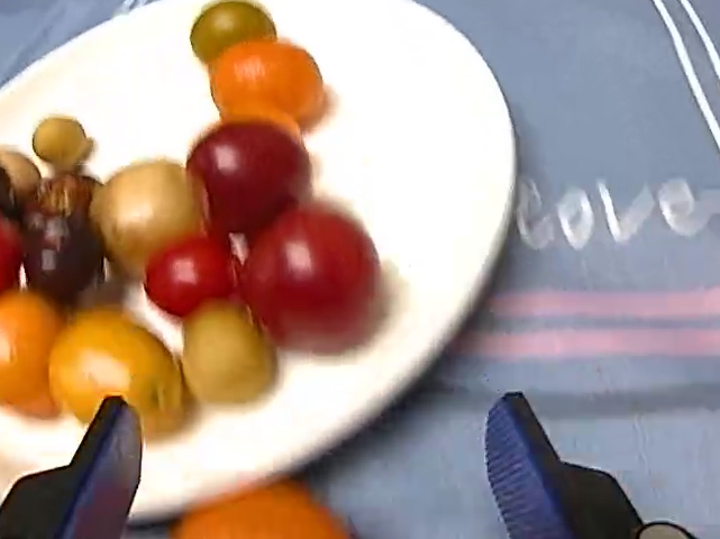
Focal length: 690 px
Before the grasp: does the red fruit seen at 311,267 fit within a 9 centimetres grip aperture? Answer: Yes
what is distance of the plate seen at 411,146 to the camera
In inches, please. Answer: 9.9 inches
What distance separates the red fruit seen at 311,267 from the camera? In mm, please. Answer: 187 millimetres
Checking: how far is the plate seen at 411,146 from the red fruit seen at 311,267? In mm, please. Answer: 86 millimetres
